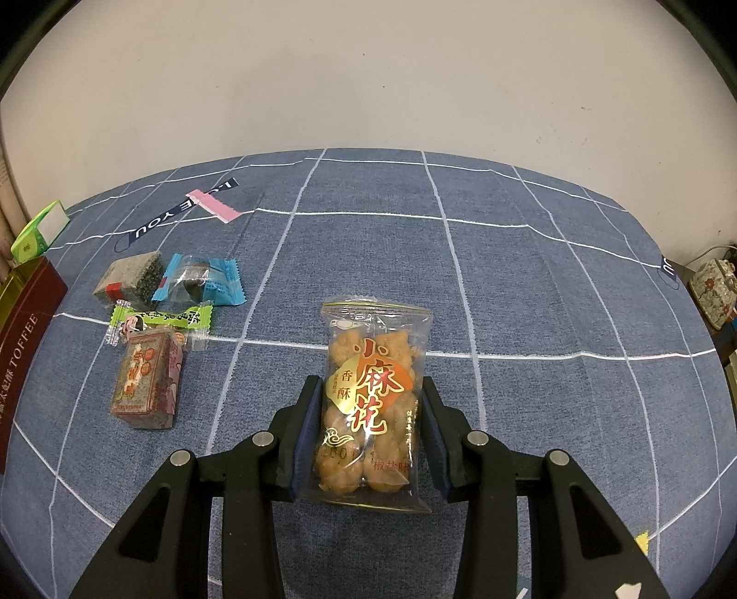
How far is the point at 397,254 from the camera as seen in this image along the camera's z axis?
190mm

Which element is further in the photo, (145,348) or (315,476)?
(145,348)

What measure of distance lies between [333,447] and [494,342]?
103 millimetres

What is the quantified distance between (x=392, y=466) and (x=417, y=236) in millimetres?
162

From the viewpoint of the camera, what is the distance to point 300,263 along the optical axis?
0.183 meters

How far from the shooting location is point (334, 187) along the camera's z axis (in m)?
0.252

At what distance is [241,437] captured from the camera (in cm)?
11.2

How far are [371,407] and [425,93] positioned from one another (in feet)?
1.160

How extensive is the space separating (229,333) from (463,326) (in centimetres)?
13.2

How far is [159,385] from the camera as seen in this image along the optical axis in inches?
4.11

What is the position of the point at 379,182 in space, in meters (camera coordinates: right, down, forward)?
(0.011, -0.129, 0.260)

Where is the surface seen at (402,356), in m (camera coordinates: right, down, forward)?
(0.014, 0.018, 0.115)

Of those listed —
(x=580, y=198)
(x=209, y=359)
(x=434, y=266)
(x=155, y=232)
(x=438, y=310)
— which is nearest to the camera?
(x=209, y=359)

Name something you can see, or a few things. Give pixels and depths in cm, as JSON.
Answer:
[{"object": "green-ended candy", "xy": [161, 320], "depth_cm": 13.5}, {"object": "brown block-shaped packet", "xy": [145, 387], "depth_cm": 10.0}, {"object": "blue-ended candy", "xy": [198, 281], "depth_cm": 14.6}, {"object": "grey-green pouch", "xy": [129, 277], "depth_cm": 14.2}, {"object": "blue checked tablecloth", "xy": [530, 300], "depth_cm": 16.5}]

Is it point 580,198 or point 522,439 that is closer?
point 522,439

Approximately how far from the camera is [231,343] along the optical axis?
144mm

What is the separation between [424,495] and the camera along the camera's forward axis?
9.8cm

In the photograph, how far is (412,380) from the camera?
10.8 cm
